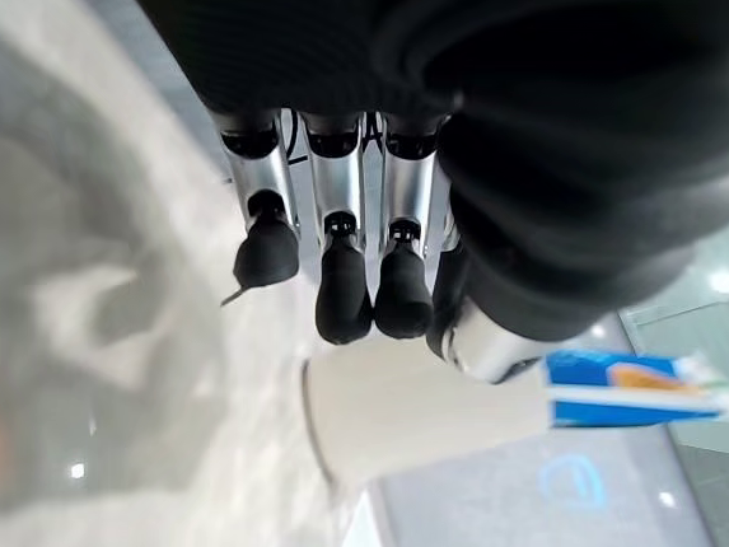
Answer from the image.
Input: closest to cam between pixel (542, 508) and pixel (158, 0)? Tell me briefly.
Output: It looks like pixel (158, 0) is nearer.
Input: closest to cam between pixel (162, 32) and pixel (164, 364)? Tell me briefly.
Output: It looks like pixel (162, 32) is nearer.
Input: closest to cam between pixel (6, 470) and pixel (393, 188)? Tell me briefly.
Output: It looks like pixel (6, 470) is nearer.
